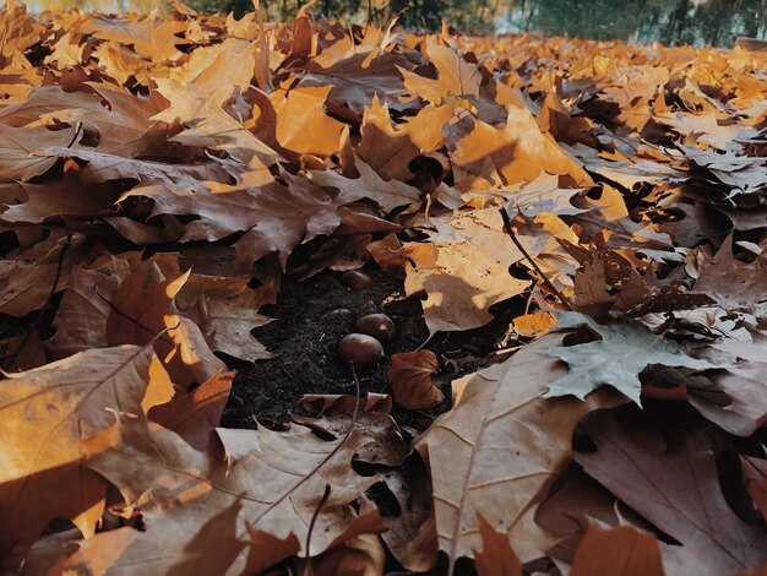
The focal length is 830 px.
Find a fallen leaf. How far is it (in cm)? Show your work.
Position in the image: (501, 452)
Edge pixels: (452, 563), (550, 335)
Size in the image = √((550 - 452)² + (563 - 335)²) = 248 px
True size ≈ 8.8 cm
Depth = focal length · true size / size in the image = 830 · 8.8 / 248 = 29.5 cm
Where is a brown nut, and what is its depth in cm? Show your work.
Position in the image: (360, 351)
Edge pixels: (338, 346), (382, 356)
Size in the image = √((382 - 338)² + (356 - 346)²) = 45 px
True size ≈ 2.1 cm
Depth = focal length · true size / size in the image = 830 · 2.1 / 45 = 38.7 cm
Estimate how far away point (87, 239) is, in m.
0.416
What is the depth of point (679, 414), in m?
0.312
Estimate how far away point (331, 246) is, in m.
0.472
